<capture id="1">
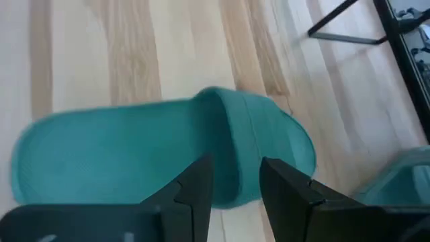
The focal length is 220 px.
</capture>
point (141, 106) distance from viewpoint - 183 mm
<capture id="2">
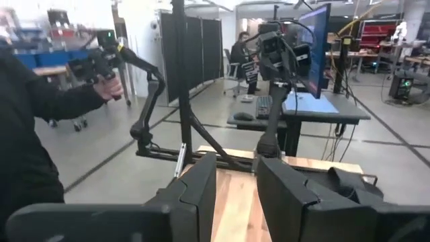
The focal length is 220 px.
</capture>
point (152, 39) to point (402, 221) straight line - 5070 mm
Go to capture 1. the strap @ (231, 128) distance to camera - 162 mm
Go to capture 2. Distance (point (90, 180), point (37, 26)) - 3006 mm
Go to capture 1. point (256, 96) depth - 203 mm
